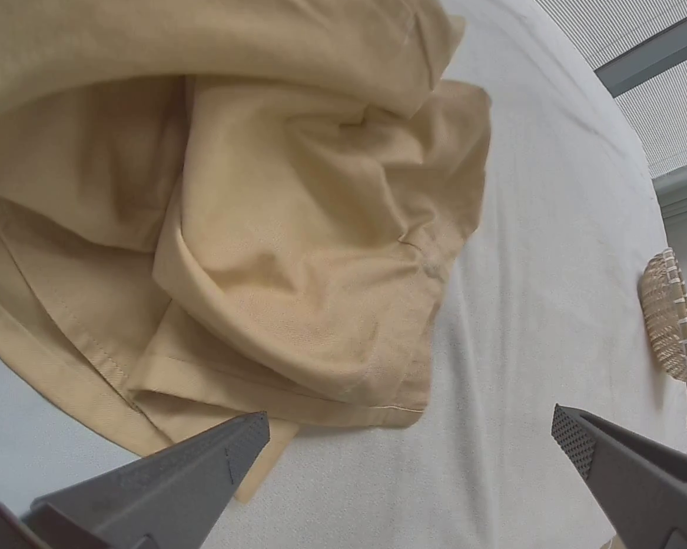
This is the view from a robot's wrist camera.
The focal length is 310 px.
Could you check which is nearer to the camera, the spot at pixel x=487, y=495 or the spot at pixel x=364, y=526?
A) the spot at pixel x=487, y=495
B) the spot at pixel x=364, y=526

B)

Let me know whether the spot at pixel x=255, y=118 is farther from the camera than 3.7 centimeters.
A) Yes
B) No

A)

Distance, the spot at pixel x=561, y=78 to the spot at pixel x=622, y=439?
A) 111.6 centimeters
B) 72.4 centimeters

B)

